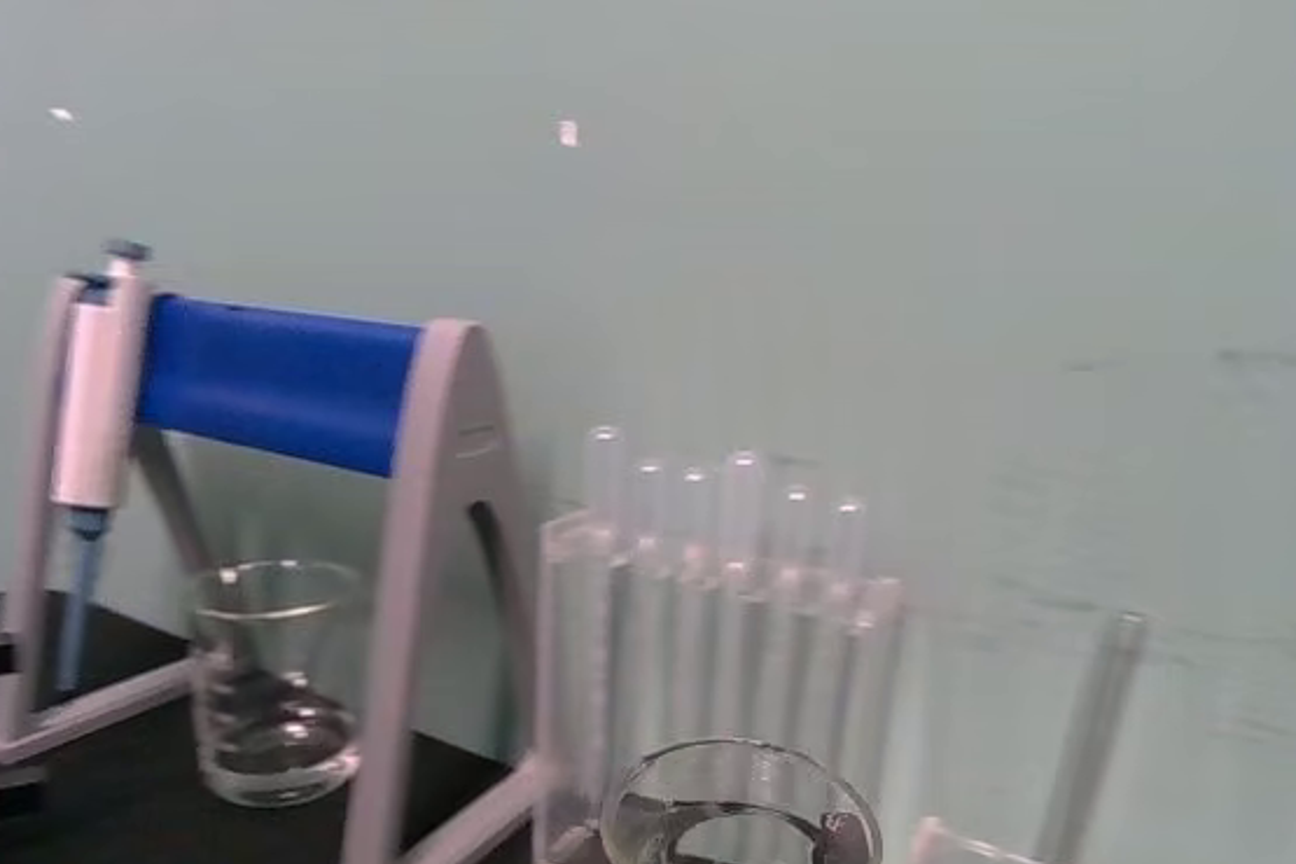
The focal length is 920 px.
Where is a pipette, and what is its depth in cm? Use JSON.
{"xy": [106, 337], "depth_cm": 45.1}
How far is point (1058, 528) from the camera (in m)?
0.370
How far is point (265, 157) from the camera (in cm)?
53.1
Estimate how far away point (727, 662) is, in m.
0.450
